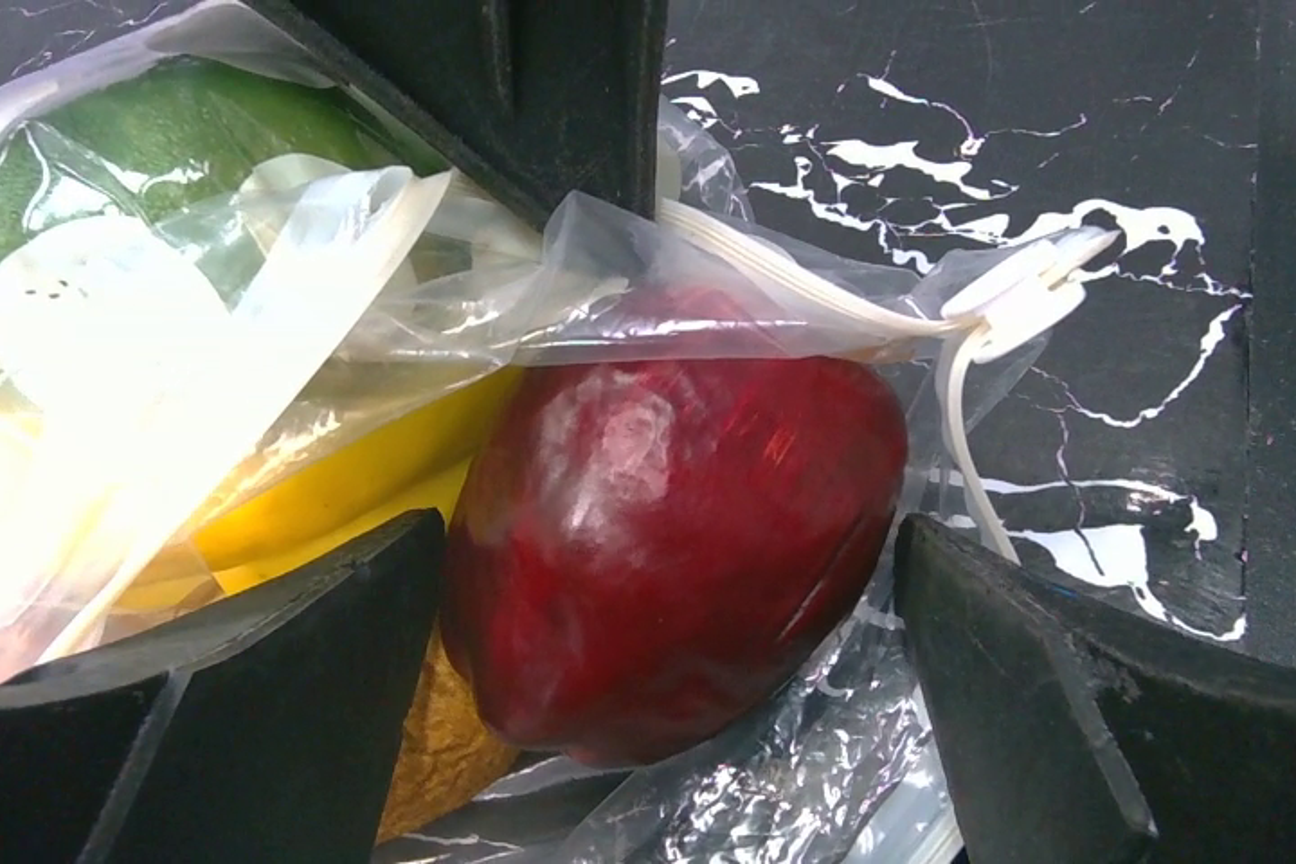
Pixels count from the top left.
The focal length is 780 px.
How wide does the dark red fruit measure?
6.9 cm
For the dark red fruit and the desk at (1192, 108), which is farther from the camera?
The desk
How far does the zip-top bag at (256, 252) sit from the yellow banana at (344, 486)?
4.1 cm
